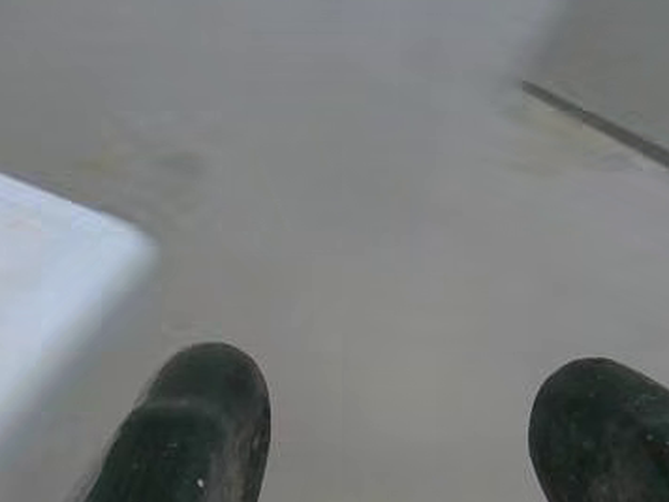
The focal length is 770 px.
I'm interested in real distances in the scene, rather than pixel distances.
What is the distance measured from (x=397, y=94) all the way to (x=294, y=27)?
7.4 centimetres

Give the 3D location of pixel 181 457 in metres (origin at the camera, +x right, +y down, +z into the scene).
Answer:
(-0.013, 0.018, 0.066)

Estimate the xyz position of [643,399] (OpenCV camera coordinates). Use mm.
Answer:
(34, 17, 83)

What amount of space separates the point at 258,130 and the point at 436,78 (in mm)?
119

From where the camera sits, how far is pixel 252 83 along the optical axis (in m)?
0.491

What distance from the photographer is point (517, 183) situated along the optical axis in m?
0.498

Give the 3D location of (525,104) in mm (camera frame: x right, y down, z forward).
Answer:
(116, -88, 473)

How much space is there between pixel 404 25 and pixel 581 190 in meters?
0.153

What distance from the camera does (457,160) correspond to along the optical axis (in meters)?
0.497

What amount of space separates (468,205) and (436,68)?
0.093 meters

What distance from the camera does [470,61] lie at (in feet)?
1.529

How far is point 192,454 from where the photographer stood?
0.220ft

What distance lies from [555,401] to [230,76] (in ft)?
1.390

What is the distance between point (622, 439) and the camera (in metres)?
0.079

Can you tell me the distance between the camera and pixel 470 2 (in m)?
0.451

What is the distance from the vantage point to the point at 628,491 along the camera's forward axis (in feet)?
0.246

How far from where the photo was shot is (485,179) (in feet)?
1.642

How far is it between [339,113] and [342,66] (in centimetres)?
3.0
